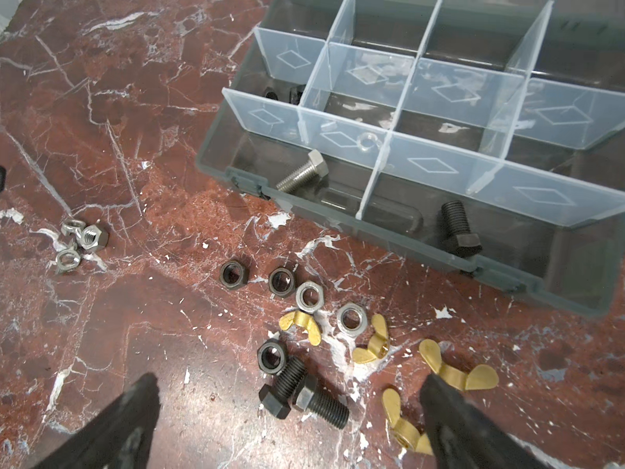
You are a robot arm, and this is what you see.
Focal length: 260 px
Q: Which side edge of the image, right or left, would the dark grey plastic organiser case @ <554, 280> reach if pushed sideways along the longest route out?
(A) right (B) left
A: B
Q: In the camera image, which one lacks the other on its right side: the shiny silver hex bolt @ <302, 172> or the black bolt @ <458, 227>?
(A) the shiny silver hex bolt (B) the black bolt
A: B
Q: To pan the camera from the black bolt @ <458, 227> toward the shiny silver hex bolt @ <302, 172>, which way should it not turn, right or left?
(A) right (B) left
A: A
